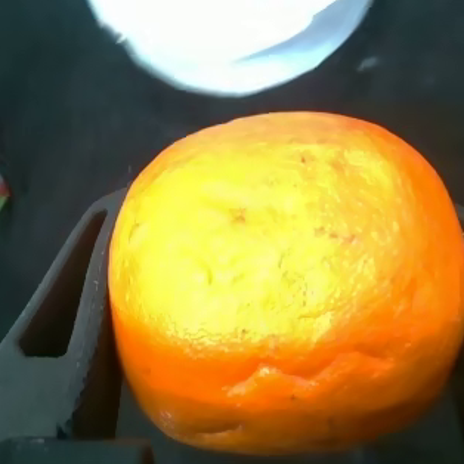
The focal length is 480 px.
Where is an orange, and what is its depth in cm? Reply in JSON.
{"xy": [290, 271], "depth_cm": 6.9}
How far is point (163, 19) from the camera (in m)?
0.142
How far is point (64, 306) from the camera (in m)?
0.089
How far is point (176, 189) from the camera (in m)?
0.081
